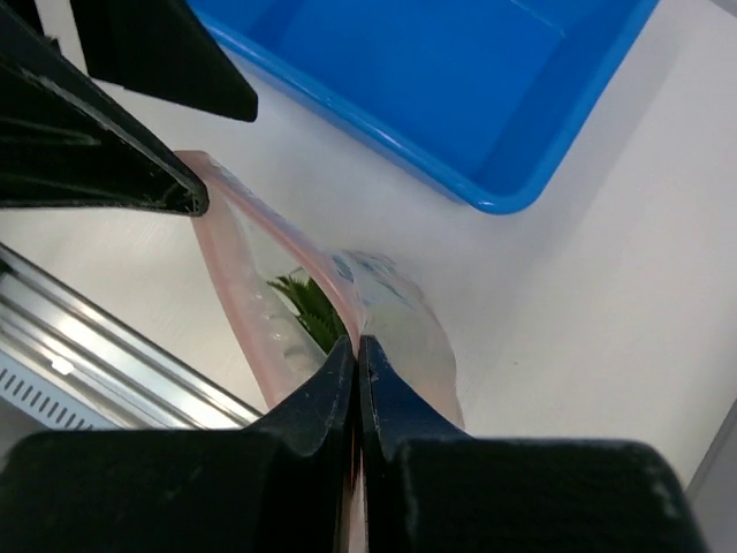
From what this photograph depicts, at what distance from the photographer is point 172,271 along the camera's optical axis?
497mm

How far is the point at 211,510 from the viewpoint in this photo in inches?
1.19

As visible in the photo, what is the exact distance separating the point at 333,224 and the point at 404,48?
0.730 ft

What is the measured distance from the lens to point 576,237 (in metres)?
0.521

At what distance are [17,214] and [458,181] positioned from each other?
1.566 ft

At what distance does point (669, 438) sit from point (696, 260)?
8.20 inches

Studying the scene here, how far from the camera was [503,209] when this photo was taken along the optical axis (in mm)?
393

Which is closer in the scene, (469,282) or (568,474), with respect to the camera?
(568,474)

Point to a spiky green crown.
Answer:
(304, 304)

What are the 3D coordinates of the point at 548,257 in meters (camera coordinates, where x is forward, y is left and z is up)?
(0.517, -0.207, 0.026)

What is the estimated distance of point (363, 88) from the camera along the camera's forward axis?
0.517m

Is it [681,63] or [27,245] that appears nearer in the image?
[27,245]

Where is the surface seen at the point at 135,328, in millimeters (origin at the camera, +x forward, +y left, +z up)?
(490, 255, -53)

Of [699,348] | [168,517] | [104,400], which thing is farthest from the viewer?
[699,348]

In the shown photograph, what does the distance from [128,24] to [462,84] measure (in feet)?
1.374

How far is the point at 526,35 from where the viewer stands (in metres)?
0.531

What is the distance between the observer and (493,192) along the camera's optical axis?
0.412 m

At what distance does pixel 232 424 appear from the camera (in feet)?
1.602
